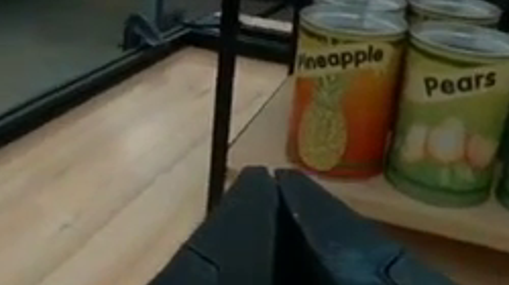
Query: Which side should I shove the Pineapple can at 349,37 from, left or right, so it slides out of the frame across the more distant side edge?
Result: right
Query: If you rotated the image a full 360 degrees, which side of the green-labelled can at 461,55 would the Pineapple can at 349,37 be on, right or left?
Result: left
